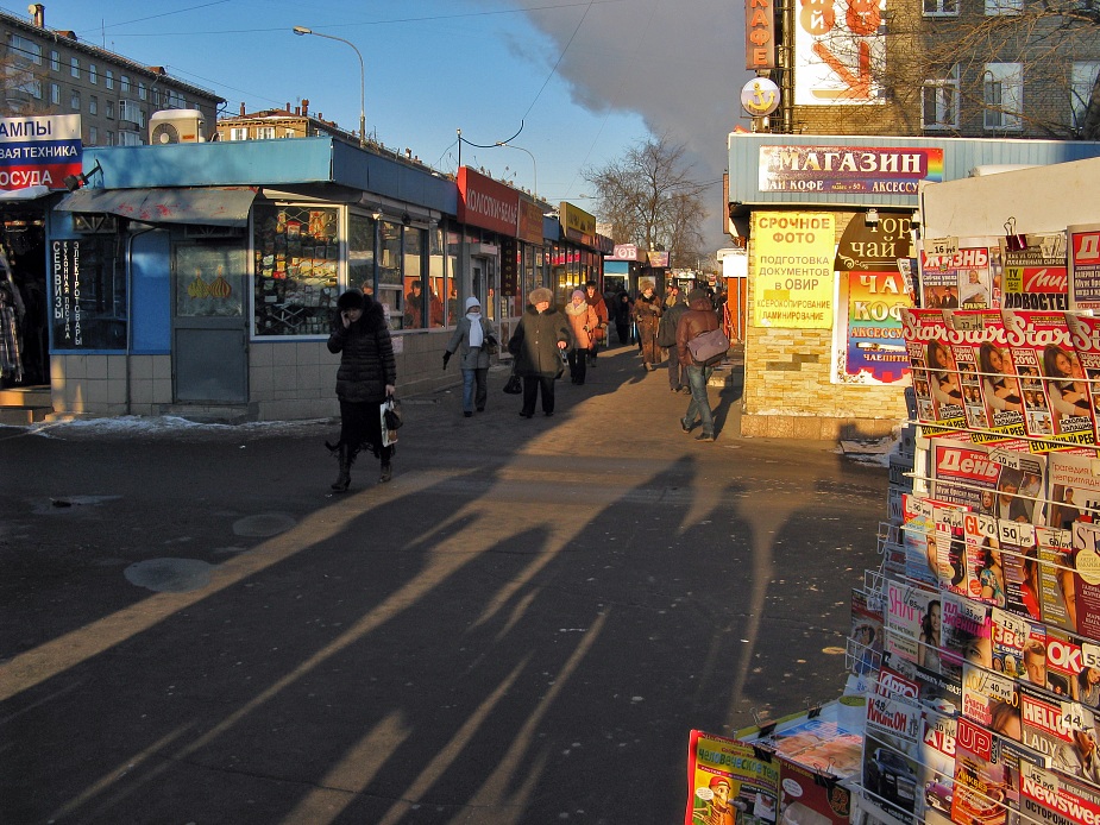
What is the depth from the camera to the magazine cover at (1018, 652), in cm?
264.6
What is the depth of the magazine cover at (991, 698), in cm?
269.5
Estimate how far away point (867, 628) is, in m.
3.43
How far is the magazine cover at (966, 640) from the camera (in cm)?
278.7
